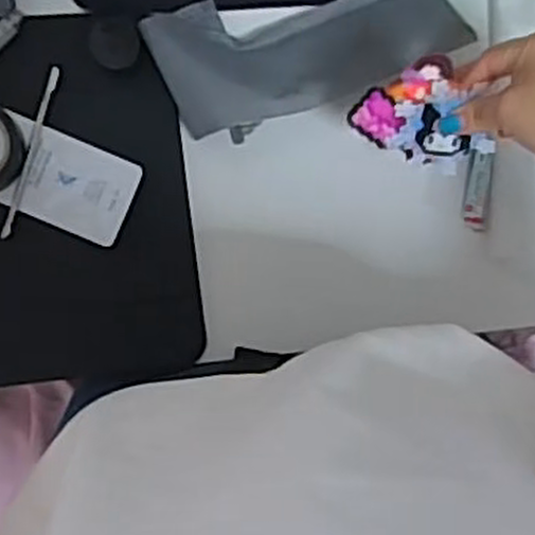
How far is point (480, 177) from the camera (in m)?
0.590
